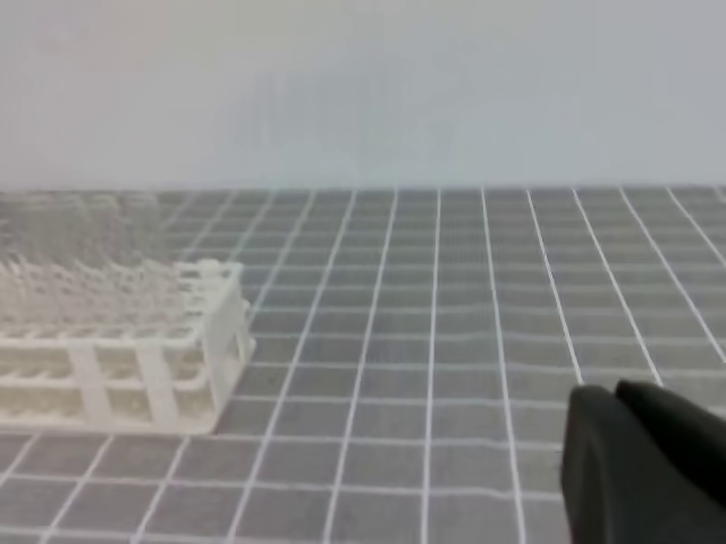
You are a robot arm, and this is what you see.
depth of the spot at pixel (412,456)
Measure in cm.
39.1 cm

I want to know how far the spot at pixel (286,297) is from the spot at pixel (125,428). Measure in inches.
7.4 in

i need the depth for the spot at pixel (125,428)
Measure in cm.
42.4 cm

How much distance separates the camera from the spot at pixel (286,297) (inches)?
22.4 in

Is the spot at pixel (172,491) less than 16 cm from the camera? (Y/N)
N

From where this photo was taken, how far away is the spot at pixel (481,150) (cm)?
76.6 cm

